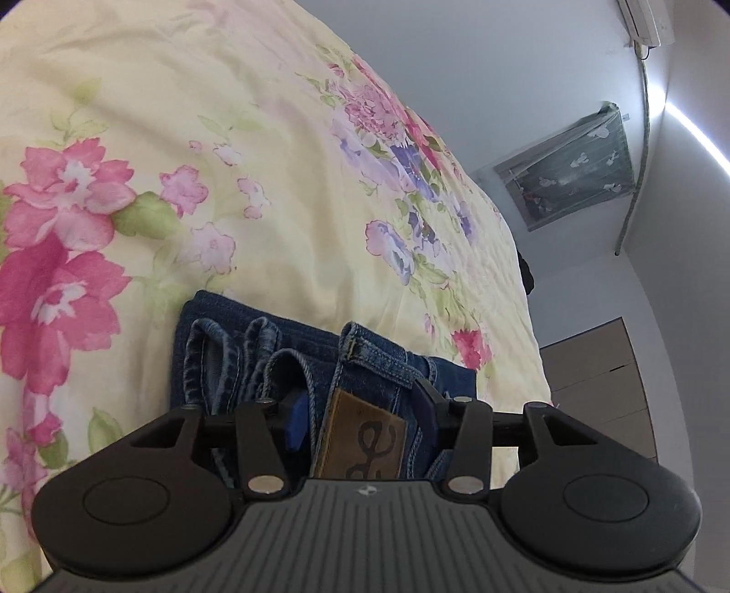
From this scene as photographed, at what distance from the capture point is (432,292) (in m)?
0.387

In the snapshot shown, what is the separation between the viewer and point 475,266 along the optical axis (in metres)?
0.531

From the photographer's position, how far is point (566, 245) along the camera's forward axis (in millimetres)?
2729

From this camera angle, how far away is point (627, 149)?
1.773 meters

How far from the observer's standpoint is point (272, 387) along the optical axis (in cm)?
13.3

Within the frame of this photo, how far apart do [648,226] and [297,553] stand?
132.99 inches

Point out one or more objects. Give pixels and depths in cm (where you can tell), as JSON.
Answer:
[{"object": "wooden cabinet", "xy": [602, 382], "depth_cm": 240.8}, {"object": "folded layers", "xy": [237, 355], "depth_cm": 14.0}, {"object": "window", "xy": [570, 163]}]

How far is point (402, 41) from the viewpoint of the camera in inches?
51.75

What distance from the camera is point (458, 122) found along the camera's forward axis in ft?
5.768

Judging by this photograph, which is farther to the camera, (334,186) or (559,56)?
(559,56)

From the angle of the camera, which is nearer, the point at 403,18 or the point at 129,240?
the point at 129,240

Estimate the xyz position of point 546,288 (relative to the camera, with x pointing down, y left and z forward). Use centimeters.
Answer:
(-15.8, -182.1, 308.7)

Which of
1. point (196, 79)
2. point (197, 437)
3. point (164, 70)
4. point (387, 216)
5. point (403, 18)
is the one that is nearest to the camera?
point (197, 437)

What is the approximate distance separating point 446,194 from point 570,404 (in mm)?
2765

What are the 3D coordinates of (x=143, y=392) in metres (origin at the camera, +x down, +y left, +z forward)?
(0.039, 0.099, 0.123)

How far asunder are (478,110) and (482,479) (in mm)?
2096

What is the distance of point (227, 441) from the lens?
0.087 m

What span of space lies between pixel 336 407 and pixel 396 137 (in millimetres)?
454
